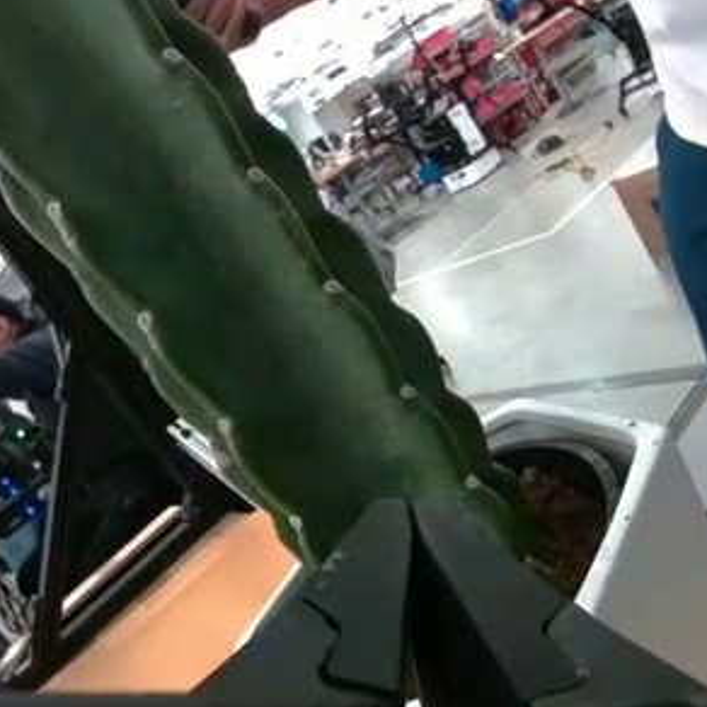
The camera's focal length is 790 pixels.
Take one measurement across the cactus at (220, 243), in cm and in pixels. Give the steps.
True span ≈ 5.9 cm
Edge pixels: (110, 325), (308, 179)
Span in the image = √((308 - 110)² + (325 - 179)²) = 246 px
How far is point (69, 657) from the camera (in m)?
0.756
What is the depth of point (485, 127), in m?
5.851
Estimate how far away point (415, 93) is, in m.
5.666
